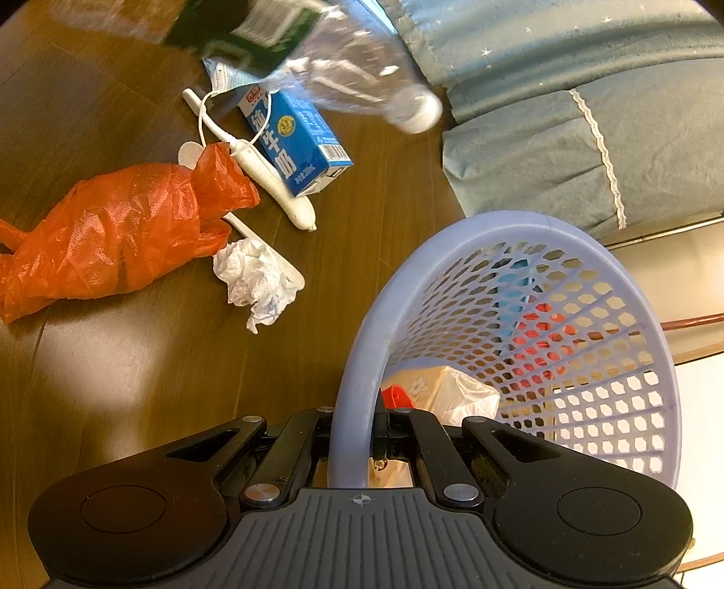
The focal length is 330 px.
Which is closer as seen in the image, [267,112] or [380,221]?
[267,112]

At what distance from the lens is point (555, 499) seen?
51 millimetres

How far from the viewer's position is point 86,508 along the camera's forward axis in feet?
0.168

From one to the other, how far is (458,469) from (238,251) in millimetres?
196

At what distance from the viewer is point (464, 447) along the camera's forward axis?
0.087 metres

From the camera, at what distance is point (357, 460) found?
9.0 centimetres

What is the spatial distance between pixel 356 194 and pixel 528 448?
35.4cm

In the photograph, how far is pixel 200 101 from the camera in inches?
8.88

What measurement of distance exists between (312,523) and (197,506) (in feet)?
0.073

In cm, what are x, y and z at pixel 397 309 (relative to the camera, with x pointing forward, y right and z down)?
(10.3, 2.7, -1.0)

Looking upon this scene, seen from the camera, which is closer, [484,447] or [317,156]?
[484,447]

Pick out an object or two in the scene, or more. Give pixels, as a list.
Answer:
- blue milk carton (294, 141)
- lavender mesh basket (588, 317)

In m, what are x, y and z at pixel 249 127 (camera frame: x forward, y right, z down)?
(0.266, -0.057, -0.198)

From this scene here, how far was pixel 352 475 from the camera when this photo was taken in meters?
0.089

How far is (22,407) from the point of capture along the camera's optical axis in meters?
0.145

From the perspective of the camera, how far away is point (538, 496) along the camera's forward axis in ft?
0.176

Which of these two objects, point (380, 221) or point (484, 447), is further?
point (380, 221)
